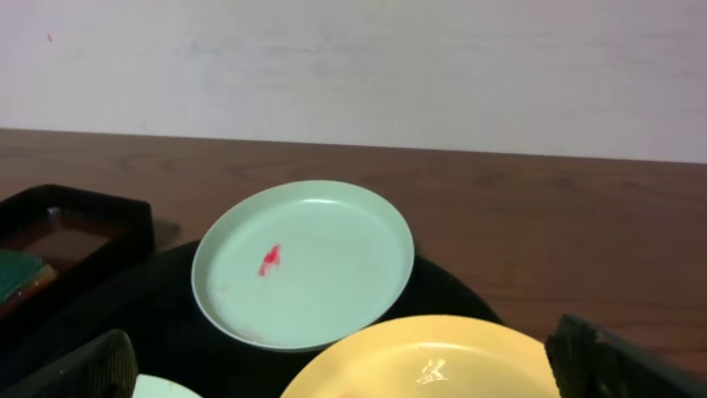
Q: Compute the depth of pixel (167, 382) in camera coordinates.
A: Around 10.1 inches
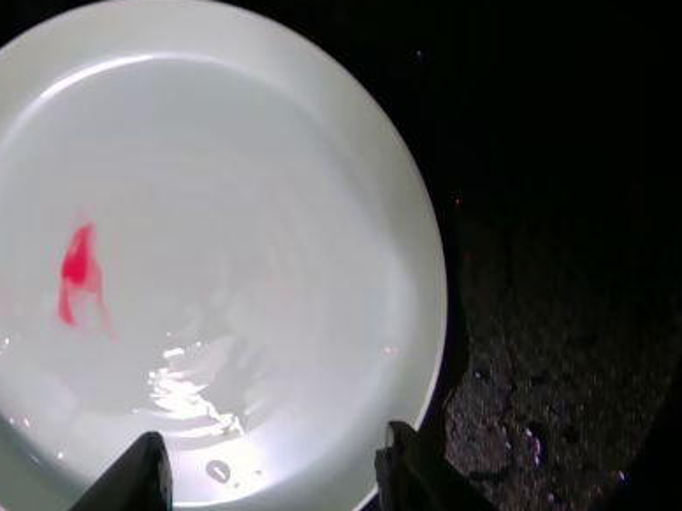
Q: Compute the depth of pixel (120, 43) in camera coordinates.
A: Around 6.9 inches
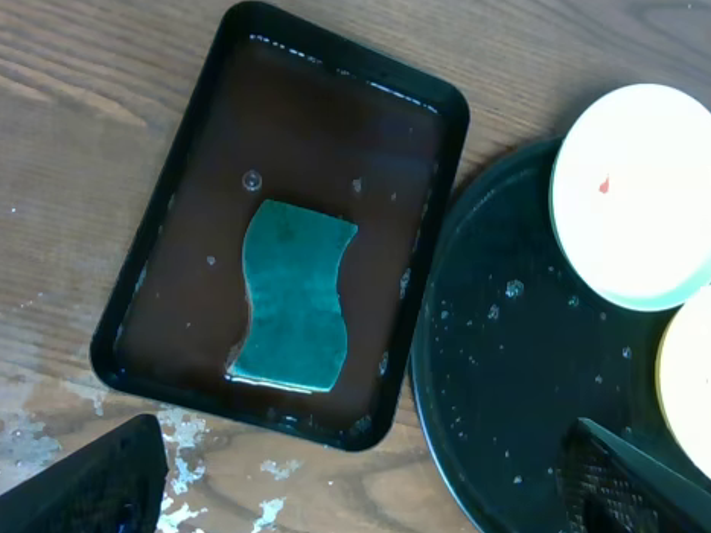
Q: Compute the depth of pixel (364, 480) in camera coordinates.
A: Around 13.6 inches
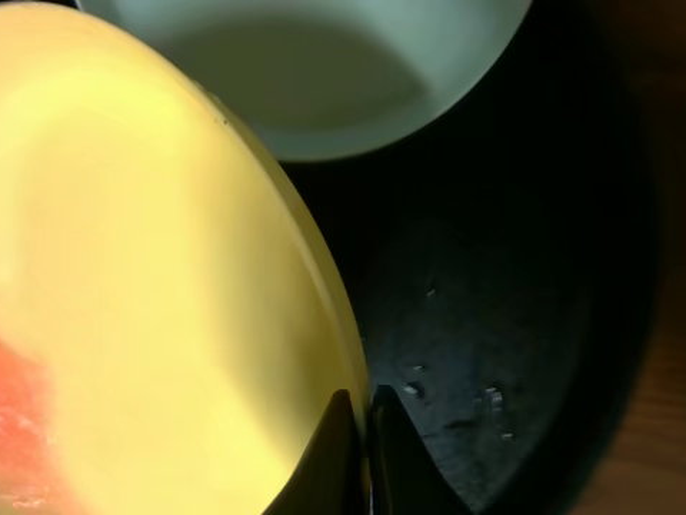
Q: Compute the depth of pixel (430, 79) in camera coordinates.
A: Around 7.5 inches
